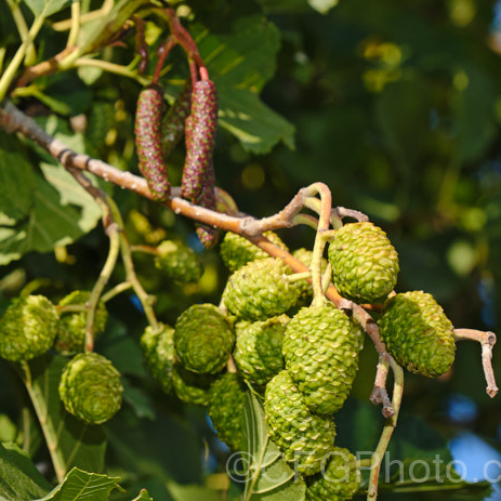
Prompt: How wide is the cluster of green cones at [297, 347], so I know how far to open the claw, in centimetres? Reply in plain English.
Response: Just about 4.9 centimeters.

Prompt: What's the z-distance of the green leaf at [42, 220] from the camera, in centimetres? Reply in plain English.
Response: Somewhere near 26.0 centimeters.

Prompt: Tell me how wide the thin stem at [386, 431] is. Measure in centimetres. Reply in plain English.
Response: Best guess: 0.2 centimeters.

